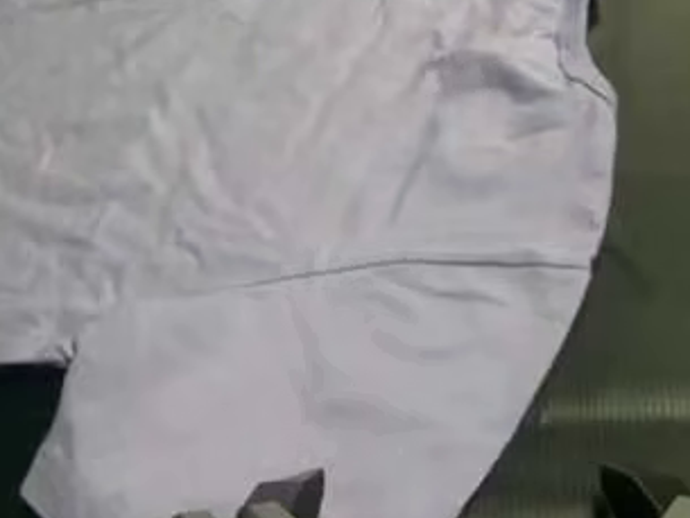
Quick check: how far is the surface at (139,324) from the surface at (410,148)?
It's about 15.0 centimeters.
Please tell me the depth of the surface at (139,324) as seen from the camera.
Roughly 31.3 centimeters.
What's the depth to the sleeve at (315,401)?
It's about 26.9 centimeters away.
